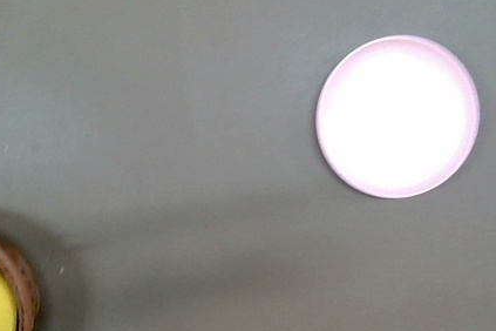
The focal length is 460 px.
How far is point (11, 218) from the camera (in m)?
0.615
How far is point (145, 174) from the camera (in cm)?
60.2
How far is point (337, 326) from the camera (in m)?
0.627
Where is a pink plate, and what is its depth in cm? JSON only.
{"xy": [398, 114], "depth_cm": 57.5}
